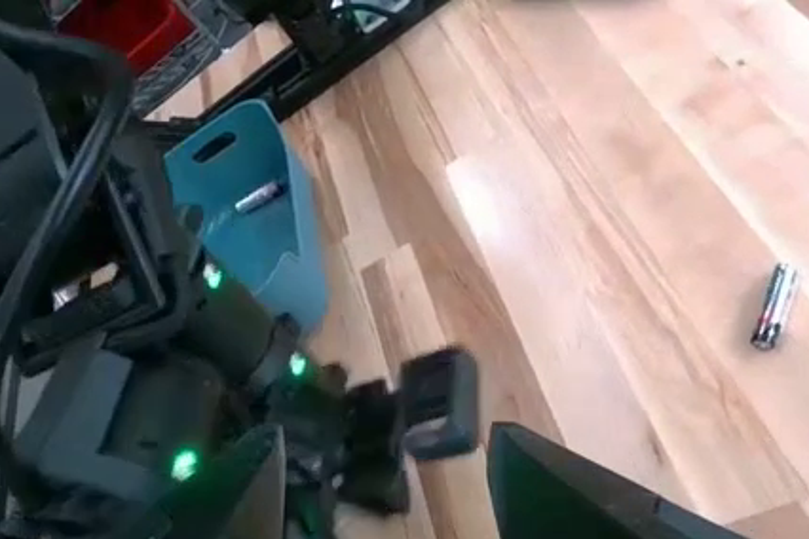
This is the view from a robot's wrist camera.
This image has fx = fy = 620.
**Question:** Does the end effector have to travel left to line up with the battery at (783, 283)? Reply YES or NO.
**Answer:** NO

**Question:** If the gripper moves 38 cm in the direction it points, is it still short of the battery at (783, 283), or not? Reply YES or NO.
**Answer:** NO

